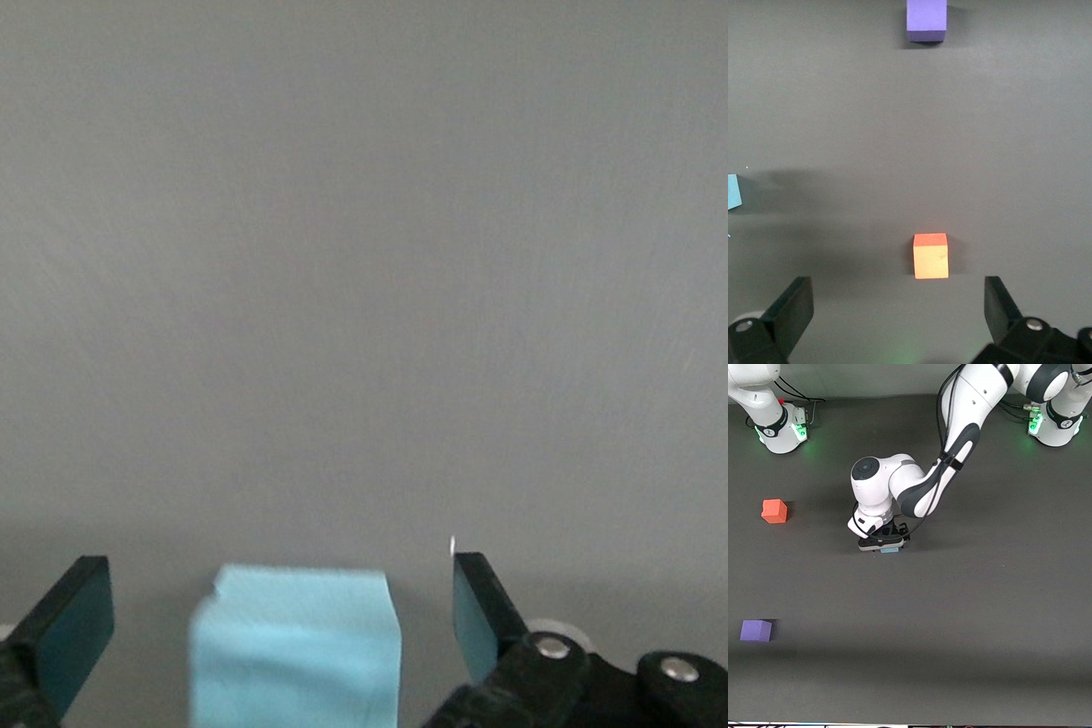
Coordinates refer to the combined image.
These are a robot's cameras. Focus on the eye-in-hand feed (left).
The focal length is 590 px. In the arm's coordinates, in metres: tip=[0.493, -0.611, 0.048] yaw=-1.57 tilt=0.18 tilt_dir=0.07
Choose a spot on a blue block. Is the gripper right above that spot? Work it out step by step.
Blue block: pixel (295, 645)
Going straight down, the gripper lands at: (295, 553)
Error right in the picture ≈ 0.001 m
Error up in the picture ≈ -0.023 m
Picture right, in the arm's axes = (cos(yaw), sin(yaw)) = (cos(-1.57), sin(-1.57)) = (0.001, -1.000)
Picture up, in the arm's axes = (-sin(yaw), cos(yaw)) = (1.000, 0.001)
Move = error right × picture right + error up × picture up = 0.001 × (0.001, -1.000) + (-0.023) × (1.000, 0.001) = (-0.023, -0.001) m
Goal = tip + move = (0.493, -0.611) + (-0.023, -0.001) = (0.470, -0.612) m
Length of the move = √((-0.023)² + (-0.001)²) = 0.023 m
Lined up (within 0.02 m)? 0.023 ≥ 0.02, so no
